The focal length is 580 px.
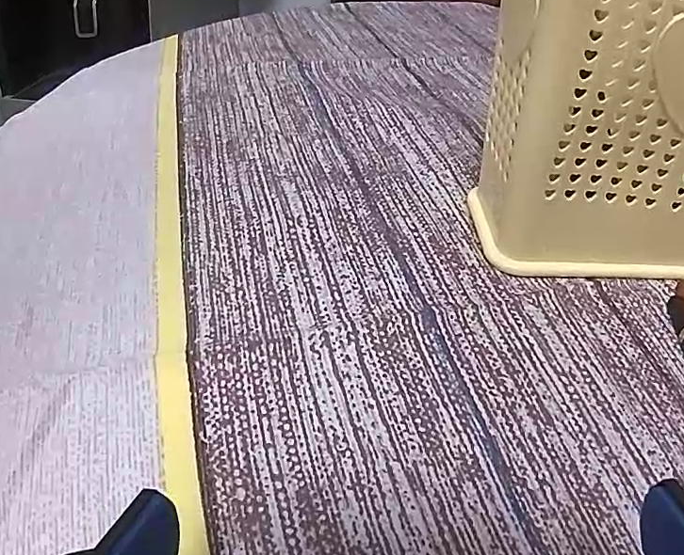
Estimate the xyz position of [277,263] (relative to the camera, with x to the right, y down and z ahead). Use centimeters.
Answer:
(-2.5, -0.5, 22.6)

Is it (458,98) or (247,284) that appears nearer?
(247,284)

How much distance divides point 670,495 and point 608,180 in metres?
0.14

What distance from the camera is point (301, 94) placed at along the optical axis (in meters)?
0.34

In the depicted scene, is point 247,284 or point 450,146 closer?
point 247,284

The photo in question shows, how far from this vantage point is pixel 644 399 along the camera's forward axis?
0.573 feet

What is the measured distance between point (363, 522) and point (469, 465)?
0.04 metres

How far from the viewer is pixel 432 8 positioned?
53.1 centimetres

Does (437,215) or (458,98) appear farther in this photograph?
(458,98)

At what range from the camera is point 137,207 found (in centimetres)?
25.4

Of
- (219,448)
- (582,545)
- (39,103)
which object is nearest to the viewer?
(582,545)

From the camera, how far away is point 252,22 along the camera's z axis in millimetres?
477

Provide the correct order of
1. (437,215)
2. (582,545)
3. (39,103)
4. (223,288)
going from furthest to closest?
(39,103), (437,215), (223,288), (582,545)

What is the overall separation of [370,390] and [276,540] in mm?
58

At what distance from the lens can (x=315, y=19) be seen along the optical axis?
0.49m

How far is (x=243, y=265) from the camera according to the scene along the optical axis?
0.22 m

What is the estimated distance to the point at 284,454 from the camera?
0.16 metres

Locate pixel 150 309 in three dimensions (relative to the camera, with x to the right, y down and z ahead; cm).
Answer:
(-7.1, 1.1, 20.4)

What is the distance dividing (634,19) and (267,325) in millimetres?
159

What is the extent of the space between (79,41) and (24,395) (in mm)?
721

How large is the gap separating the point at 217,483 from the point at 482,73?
1.133 feet

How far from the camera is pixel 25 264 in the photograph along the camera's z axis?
8.83 inches

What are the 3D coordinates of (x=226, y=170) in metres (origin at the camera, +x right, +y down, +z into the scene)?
(-0.058, -0.053, 0.280)
